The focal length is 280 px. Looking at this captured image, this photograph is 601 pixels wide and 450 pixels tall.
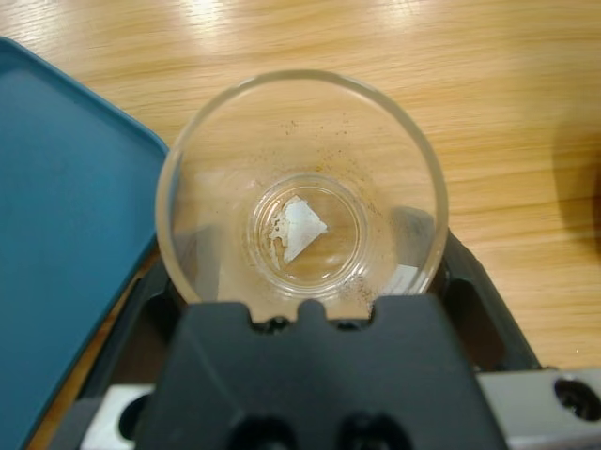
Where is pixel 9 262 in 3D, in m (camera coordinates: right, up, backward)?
(-0.167, -0.011, -0.152)

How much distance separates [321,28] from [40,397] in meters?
0.257

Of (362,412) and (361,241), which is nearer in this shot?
(362,412)

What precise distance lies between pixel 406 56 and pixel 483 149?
66mm

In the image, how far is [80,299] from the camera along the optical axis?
5.91 inches

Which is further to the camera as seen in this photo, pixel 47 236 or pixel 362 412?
pixel 47 236

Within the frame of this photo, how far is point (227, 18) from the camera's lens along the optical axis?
0.511 feet

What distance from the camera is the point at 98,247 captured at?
5.94 inches

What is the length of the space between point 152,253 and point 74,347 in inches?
2.59

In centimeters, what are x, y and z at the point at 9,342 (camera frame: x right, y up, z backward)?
(-16.7, -5.6, -15.0)

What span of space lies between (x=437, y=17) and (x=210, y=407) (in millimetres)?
206

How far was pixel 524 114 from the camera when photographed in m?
0.150

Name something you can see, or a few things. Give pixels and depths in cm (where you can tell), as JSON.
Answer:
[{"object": "cup", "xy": [300, 187]}, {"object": "tray", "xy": [66, 235], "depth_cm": 15.2}]

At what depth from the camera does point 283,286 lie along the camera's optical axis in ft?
0.479

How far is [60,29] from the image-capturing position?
158 mm

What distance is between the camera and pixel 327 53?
0.154m

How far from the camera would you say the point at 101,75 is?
0.513 ft
